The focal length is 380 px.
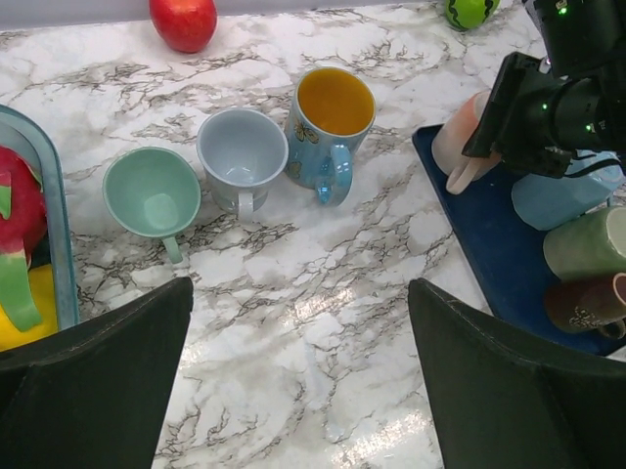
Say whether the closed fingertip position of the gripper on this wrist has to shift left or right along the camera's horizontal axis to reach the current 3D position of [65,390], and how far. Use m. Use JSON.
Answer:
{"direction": "left", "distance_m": 0.043}

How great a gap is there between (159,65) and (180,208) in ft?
0.67

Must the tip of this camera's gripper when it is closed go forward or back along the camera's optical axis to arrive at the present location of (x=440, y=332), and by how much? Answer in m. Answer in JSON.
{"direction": "back", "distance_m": 0.037}

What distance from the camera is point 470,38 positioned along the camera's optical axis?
0.63m

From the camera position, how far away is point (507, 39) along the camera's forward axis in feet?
2.15

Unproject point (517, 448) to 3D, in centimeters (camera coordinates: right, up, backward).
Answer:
(3.8, -4.0, -7.1)

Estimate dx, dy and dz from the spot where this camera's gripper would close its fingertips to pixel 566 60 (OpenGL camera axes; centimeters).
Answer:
(18.7, 14.7, -12.3)

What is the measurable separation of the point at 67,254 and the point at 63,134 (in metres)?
0.19

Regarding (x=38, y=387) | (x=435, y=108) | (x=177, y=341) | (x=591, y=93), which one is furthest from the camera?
(x=435, y=108)

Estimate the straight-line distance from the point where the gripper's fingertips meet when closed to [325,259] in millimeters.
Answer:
297

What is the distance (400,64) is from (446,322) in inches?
21.98

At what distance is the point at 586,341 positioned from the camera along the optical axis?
486 millimetres

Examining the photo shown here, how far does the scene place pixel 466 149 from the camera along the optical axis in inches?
16.94

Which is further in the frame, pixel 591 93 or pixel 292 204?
pixel 292 204

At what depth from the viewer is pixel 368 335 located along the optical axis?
428mm

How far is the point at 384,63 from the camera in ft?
1.87

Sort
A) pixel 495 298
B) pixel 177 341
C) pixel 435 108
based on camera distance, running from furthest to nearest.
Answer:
1. pixel 435 108
2. pixel 495 298
3. pixel 177 341

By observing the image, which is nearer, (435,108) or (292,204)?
(292,204)

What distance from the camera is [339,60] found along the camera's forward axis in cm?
55.2

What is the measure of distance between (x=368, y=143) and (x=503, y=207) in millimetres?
209

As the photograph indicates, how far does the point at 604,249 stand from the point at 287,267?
1.216 feet

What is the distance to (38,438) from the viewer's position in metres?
0.07

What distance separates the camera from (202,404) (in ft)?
1.21

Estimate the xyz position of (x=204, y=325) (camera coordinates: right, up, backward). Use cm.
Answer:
(-11.3, -8.9, -39.2)

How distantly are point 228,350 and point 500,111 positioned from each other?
0.36m

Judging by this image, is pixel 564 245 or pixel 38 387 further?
pixel 564 245

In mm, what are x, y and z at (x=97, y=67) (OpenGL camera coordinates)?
(-265, 208, -459)
